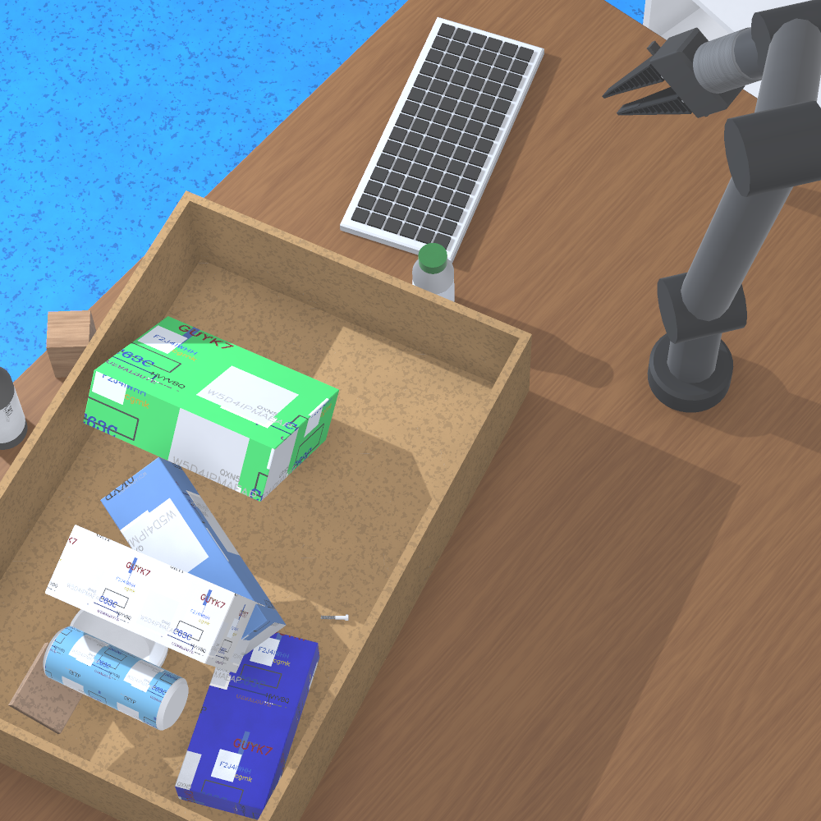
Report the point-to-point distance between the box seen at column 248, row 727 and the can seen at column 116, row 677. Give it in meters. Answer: Around 0.15 meters.
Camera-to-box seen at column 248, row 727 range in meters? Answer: Around 2.30 meters.
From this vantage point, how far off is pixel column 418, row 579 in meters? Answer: Around 2.37 meters.
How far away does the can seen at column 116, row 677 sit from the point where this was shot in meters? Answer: Around 2.23 meters.
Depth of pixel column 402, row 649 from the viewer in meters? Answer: Around 2.38 meters.
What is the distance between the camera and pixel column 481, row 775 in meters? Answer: Around 2.32 meters.
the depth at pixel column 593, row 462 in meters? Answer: Around 2.48 meters.
